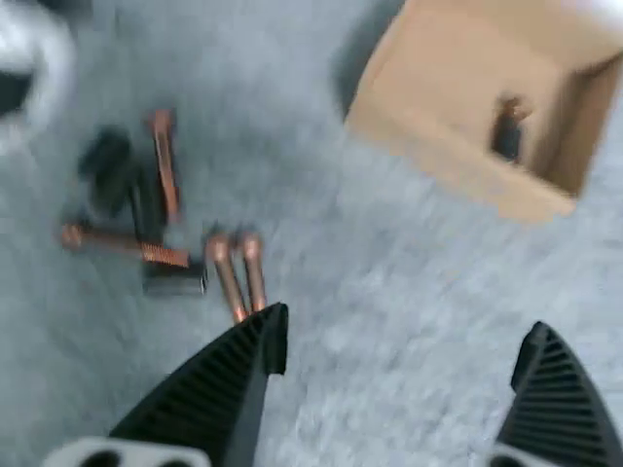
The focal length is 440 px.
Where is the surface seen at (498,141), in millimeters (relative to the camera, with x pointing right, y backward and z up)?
(129, -325, 68)

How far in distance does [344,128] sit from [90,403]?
231 millimetres

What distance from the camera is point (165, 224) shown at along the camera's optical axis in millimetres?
272

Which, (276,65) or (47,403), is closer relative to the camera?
(47,403)

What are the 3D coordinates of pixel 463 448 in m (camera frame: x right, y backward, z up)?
(0.085, -0.266, -0.129)

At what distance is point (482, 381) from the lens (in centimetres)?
27.7

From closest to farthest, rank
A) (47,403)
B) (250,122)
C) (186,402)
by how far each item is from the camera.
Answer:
(186,402) → (47,403) → (250,122)

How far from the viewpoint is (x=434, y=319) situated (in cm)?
28.3

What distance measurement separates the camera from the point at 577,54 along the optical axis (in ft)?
1.086

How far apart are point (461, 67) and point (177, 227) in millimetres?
241

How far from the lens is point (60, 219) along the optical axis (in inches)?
10.55

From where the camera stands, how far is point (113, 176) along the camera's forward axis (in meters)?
0.272

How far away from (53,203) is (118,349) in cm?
9.9

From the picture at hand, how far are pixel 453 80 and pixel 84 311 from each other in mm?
297

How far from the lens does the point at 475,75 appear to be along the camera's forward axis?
0.338 metres

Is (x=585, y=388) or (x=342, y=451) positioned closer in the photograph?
(x=585, y=388)

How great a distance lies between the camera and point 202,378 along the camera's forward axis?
0.302ft

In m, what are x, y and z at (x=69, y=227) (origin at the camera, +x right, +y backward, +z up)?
(-0.153, -0.267, 0.004)

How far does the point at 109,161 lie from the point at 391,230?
0.186 m

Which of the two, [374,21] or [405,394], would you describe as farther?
[374,21]

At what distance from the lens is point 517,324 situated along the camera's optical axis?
0.953 feet

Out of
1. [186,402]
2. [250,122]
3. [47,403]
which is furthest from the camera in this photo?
[250,122]

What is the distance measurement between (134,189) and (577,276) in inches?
11.81
